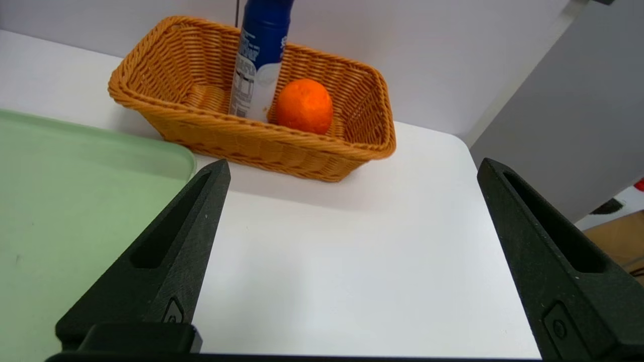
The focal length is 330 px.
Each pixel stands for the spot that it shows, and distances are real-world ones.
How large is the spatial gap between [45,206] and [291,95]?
0.269 m

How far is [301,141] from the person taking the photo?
326 millimetres

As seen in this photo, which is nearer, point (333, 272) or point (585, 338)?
point (585, 338)

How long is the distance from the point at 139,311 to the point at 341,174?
34.0cm

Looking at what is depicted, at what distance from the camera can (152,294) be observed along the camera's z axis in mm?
65

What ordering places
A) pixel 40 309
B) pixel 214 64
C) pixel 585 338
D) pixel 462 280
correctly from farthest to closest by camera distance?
pixel 214 64 > pixel 462 280 > pixel 40 309 > pixel 585 338

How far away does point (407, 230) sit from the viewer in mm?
398

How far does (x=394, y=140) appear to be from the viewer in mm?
369

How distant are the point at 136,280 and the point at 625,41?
74.4 centimetres

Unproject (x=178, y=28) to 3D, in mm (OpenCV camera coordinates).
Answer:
(-187, -198, 414)

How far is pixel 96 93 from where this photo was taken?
1.368ft

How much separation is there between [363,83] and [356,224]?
0.211 m

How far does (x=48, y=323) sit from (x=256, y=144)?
0.745 feet

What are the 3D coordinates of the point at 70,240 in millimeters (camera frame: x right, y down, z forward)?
(-224, 50, 285)

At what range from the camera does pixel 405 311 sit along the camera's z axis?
1.067 feet

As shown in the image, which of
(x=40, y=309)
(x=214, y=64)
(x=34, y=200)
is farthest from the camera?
(x=214, y=64)

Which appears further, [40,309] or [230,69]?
[230,69]

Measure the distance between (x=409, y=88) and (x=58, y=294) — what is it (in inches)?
19.20

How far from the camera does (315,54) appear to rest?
456 millimetres

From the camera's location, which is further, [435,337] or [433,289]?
[433,289]

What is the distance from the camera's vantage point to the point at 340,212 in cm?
38.9

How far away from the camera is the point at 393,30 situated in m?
0.443

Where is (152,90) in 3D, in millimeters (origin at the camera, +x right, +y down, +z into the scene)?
(-195, -104, 367)
